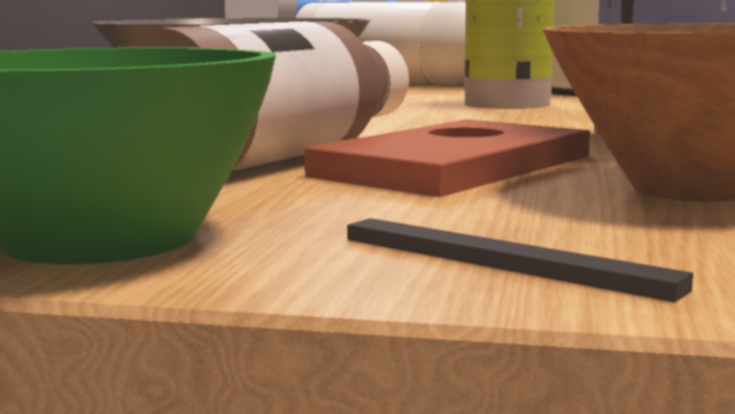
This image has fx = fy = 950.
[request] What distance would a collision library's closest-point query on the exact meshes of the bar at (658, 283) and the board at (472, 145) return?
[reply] About 5 cm.
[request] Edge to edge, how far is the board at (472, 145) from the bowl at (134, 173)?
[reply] About 5 cm.
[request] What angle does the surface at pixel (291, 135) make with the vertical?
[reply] About 30 degrees.
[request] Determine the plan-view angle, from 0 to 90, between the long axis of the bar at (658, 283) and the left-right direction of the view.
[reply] About 39 degrees.
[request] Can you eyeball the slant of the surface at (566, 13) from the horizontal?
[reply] About 90 degrees.
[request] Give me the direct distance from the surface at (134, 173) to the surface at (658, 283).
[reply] About 10 cm.
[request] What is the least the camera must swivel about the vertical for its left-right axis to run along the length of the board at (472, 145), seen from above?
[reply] About 50 degrees.
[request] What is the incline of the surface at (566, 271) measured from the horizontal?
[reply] About 90 degrees.
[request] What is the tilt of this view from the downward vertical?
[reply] About 78 degrees.
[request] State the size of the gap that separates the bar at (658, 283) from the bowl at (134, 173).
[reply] About 3 cm.
